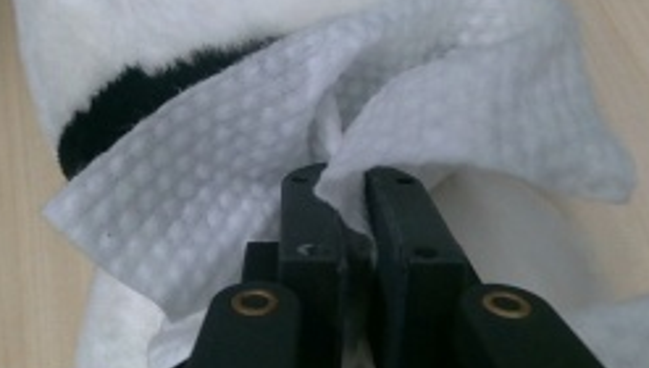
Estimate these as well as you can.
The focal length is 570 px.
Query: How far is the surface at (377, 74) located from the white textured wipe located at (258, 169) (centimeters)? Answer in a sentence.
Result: The segment joining the surface at (377, 74) and the white textured wipe located at (258, 169) has a length of 3.5 cm.
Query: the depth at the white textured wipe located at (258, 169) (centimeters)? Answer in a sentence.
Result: From the viewpoint of this photo, the white textured wipe located at (258, 169) is 11.6 cm away.
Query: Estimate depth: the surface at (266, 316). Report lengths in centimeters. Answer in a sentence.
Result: The z-distance from the camera to the surface at (266, 316) is 6.9 cm.
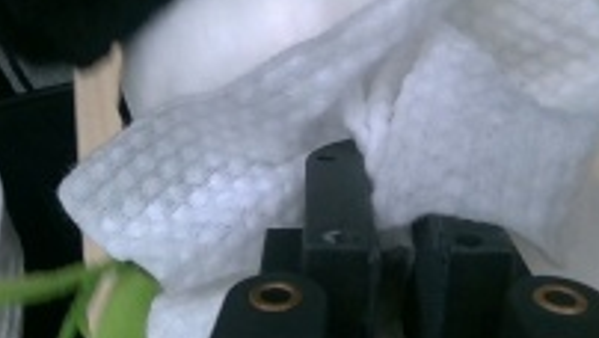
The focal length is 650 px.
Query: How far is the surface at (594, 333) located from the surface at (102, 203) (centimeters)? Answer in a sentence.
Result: The segment joining the surface at (594, 333) and the surface at (102, 203) has a length of 8.6 cm.
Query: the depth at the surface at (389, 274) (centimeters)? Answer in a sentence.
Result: From the viewpoint of this photo, the surface at (389, 274) is 9.5 cm away.
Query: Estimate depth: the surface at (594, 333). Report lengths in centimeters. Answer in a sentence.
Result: The z-distance from the camera to the surface at (594, 333) is 6.5 cm.
